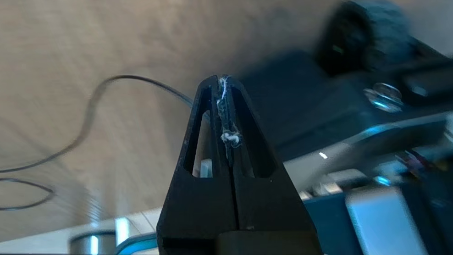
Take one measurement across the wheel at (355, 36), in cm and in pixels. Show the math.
Real size ≈ 14.3 cm
Edge pixels: (321, 40), (409, 30)
Size in pixels = √((409 − 321)² + (40 − 30)²) = 89 px
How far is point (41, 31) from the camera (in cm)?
42.6
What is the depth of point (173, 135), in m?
0.702
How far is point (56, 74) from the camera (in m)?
0.495
